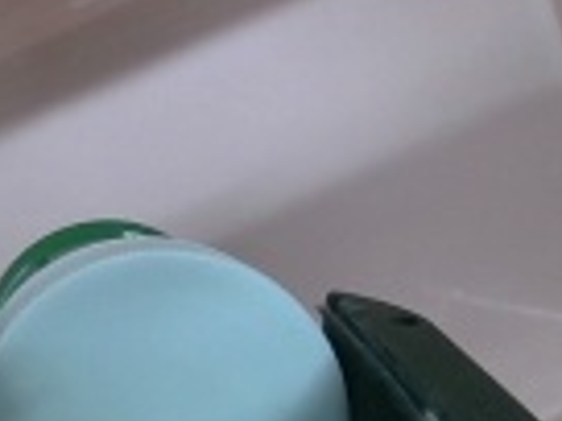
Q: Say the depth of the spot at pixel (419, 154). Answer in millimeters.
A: It's 243mm away.
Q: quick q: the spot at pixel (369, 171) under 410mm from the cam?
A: Yes
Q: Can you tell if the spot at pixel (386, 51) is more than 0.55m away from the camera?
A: No
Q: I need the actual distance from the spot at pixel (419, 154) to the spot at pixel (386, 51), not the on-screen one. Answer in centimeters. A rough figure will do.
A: approx 3cm
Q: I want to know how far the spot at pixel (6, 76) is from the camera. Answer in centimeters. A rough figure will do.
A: Depth: 21cm.
